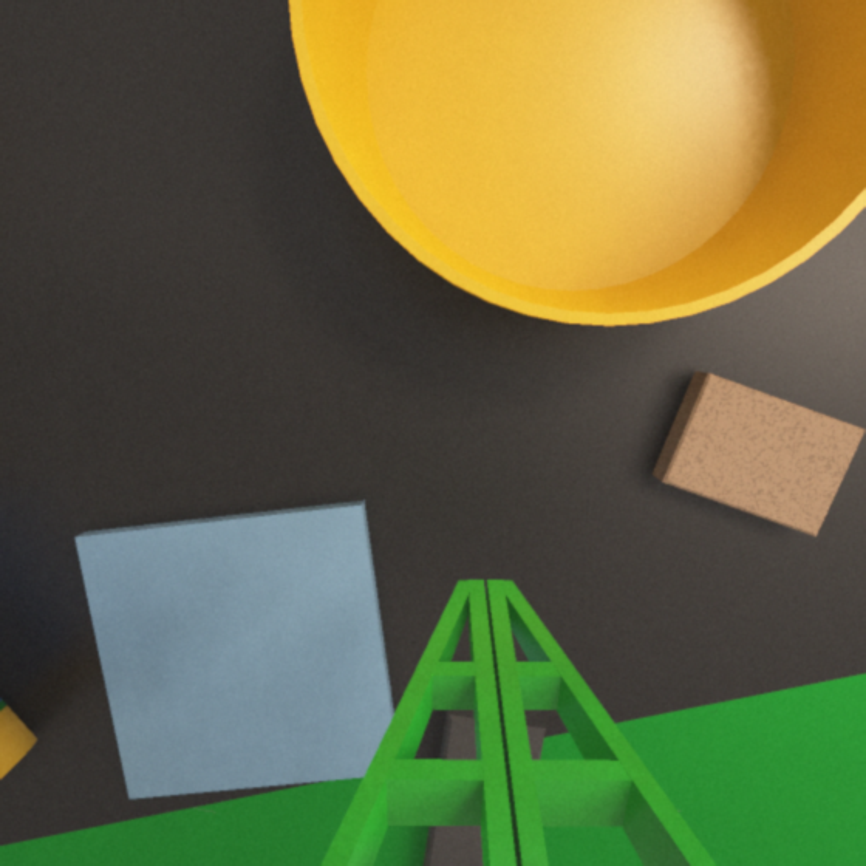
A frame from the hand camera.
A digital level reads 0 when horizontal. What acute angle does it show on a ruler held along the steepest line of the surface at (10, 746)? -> 82°.
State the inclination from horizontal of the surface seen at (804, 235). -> 86°.
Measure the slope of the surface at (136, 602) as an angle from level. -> 0°.
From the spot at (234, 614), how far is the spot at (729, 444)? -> 167 mm.
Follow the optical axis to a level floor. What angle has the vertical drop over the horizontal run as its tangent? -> 81°.
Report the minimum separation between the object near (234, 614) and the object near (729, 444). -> 94 mm.
